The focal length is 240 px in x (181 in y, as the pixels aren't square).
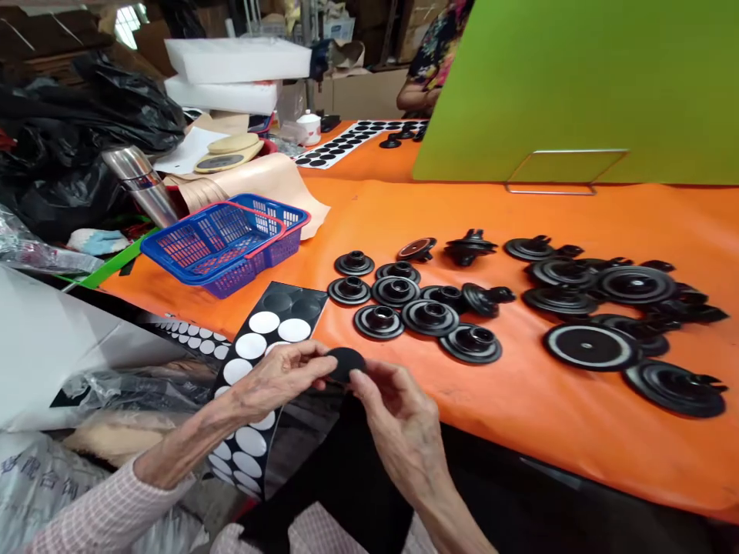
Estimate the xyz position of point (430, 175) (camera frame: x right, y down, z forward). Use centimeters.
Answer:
(12.3, -30.7, 63.1)

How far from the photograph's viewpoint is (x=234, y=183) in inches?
15.26

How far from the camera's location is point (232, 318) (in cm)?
31.7

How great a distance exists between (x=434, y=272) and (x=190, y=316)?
0.41m

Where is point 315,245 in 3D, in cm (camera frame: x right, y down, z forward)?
(-10.4, -8.2, 46.7)

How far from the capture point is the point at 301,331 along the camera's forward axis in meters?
0.32

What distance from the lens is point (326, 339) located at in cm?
32.6

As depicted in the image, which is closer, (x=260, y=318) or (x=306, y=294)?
(x=260, y=318)

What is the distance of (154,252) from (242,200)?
20.3cm

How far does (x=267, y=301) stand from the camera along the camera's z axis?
1.137ft

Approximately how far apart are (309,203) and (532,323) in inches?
18.28

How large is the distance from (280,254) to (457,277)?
11.24 inches

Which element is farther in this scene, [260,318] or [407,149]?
[407,149]

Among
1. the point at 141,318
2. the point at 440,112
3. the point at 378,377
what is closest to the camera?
the point at 378,377

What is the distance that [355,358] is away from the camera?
263mm

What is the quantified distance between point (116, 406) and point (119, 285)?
1.514 ft

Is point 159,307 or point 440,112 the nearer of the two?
point 159,307

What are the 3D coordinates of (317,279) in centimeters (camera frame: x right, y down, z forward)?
(-8.6, 0.5, 39.5)

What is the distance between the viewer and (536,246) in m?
0.50

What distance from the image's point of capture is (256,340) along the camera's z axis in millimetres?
303

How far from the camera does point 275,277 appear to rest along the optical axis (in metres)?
0.38

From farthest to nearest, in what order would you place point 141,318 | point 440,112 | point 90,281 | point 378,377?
point 141,318
point 440,112
point 90,281
point 378,377

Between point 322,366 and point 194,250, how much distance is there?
1.174 ft
